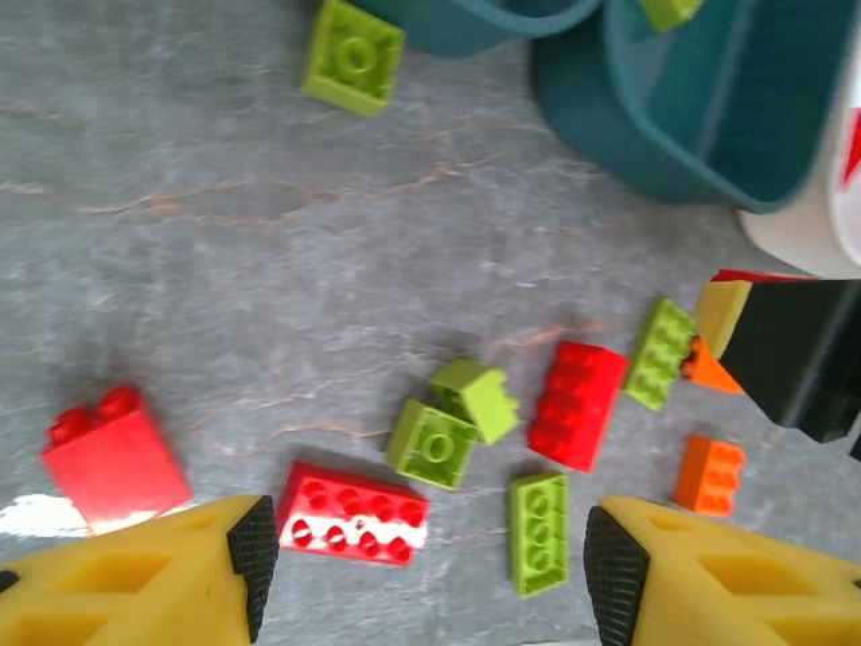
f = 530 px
**Question:** To close the horizontal gap between the red block near (x=332, y=512) and the gripper by moving only the red block near (x=332, y=512), should it be shifted right or left?
1. right
2. left
**Answer:** 1.

**Question:** Suppose the green brick near (x=471, y=390) is centered in the frame; which way should the camera turn to center the red block near (x=332, y=512) instead, right or left?
1. right
2. left
**Answer:** 2.

